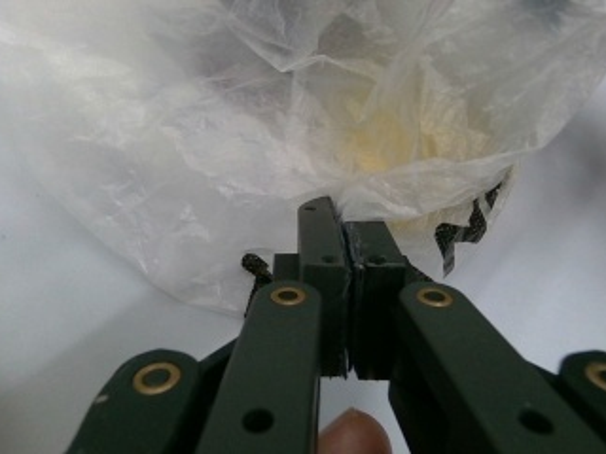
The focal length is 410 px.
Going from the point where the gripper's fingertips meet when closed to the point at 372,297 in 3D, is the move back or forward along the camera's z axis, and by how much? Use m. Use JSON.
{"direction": "back", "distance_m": 0.033}

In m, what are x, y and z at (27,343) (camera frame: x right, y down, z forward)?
(-0.064, 0.027, 0.094)

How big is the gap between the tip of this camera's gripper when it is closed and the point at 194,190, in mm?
43

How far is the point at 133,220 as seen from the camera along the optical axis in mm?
102

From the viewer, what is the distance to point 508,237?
0.159m

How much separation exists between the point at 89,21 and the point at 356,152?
102mm

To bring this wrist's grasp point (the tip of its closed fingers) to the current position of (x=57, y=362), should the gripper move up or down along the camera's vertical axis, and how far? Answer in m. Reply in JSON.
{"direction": "down", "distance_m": 0.024}

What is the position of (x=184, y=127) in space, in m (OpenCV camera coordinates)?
(-0.039, -0.033, 0.136)

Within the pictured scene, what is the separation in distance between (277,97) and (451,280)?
0.091 meters

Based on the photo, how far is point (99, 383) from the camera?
93mm

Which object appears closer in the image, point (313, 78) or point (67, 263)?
point (67, 263)

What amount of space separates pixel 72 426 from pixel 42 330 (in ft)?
0.079

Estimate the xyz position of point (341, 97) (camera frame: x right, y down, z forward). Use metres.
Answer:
(0.015, -0.050, 0.158)

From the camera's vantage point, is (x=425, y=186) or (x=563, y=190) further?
(x=563, y=190)

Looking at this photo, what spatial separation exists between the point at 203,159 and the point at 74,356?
0.215ft

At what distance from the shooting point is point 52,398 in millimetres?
89

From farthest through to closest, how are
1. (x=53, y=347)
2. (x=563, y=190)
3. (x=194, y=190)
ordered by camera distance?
(x=563, y=190), (x=194, y=190), (x=53, y=347)

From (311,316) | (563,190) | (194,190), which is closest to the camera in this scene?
(311,316)

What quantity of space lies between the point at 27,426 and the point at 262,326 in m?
0.061

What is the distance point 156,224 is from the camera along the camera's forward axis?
10.4cm

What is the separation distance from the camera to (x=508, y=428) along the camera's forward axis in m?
0.047

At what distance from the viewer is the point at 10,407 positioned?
8.6 cm

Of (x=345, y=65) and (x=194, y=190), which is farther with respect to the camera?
(x=345, y=65)

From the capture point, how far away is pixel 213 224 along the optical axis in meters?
0.113

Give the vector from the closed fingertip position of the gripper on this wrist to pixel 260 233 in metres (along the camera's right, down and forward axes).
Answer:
(-0.019, -0.006, 0.003)

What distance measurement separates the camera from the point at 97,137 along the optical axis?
4.48 inches

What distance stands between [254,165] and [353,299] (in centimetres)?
6.8
